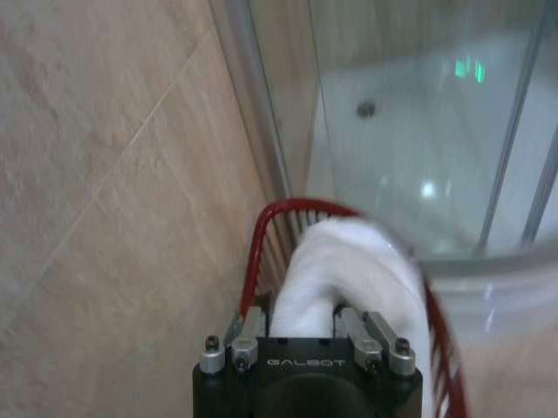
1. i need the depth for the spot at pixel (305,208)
Around 40.4 cm
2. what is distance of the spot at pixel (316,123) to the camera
Around 44.7 cm
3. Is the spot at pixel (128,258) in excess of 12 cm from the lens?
Yes
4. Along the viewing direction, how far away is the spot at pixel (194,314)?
Around 31.5 cm
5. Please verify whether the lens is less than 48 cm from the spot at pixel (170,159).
Yes
